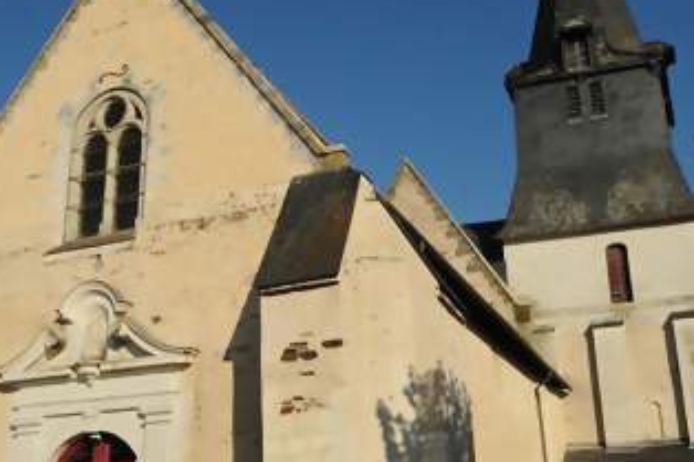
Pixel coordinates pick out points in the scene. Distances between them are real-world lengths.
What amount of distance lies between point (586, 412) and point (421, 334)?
11308 millimetres

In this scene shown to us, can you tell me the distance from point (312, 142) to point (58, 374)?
4.19 meters

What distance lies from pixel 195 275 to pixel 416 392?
3.09 metres

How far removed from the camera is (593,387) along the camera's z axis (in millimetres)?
20864

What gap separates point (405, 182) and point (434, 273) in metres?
9.77

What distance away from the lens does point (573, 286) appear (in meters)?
21.9

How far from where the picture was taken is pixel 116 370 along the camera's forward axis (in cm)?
1135

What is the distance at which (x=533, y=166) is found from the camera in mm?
23462

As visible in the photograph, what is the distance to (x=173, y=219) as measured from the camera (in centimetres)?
1186

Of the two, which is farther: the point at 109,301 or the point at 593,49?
the point at 593,49

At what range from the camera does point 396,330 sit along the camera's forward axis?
10.2 meters

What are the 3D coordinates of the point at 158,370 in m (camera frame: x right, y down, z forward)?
(-2.20, 1.62, 11.13)

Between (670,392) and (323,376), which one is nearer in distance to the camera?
(323,376)

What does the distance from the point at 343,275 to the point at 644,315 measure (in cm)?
1301

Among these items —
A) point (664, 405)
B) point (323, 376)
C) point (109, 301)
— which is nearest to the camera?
point (323, 376)

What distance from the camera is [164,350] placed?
438 inches

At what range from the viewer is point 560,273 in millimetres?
22070

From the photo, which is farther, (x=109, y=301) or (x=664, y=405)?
(x=664, y=405)

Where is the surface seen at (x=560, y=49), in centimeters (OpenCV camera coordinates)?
(533, -452, 2383)

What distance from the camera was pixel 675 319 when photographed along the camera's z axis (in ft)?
67.8

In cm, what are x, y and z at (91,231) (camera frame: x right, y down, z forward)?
(-341, 0, 1277)

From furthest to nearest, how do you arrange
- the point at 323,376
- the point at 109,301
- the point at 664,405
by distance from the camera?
the point at 664,405 → the point at 109,301 → the point at 323,376

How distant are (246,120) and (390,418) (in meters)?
4.23
